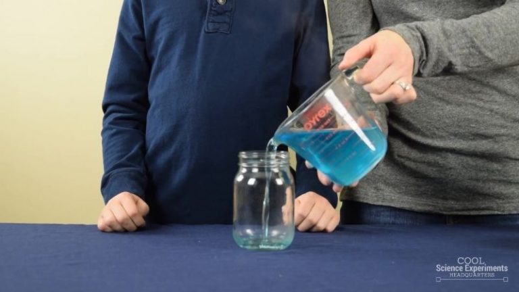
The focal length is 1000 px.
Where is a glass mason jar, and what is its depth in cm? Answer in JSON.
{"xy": [263, 201], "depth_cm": 136.0}
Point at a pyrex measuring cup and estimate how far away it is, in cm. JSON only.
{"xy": [335, 132], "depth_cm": 125.9}
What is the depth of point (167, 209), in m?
1.721
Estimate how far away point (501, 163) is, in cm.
162.1
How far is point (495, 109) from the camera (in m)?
1.609
